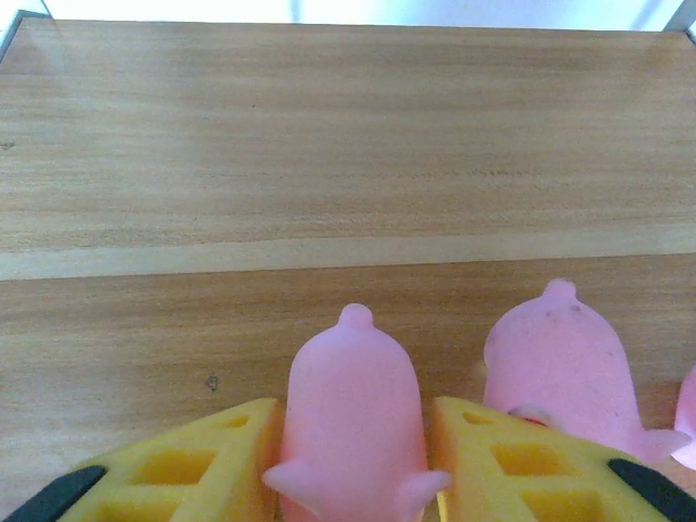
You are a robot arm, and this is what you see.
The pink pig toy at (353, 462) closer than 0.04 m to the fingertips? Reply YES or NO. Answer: YES.
